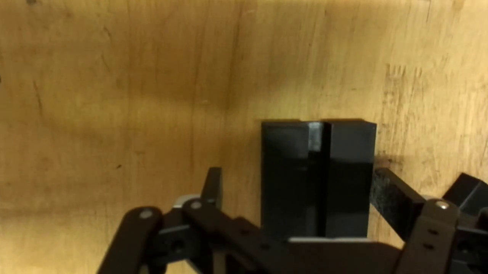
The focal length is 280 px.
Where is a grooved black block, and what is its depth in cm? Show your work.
Location: (317, 157)
Edges: (261, 179), (371, 179)
Span in the image = 371 − 261 = 110 px
Real span ≈ 6.2 cm
Depth = focal length × real span ÷ span in the image = 280 × 6.2 ÷ 110 = 15.8 cm
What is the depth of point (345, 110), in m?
0.168
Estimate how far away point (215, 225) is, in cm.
9.5
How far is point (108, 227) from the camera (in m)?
0.176
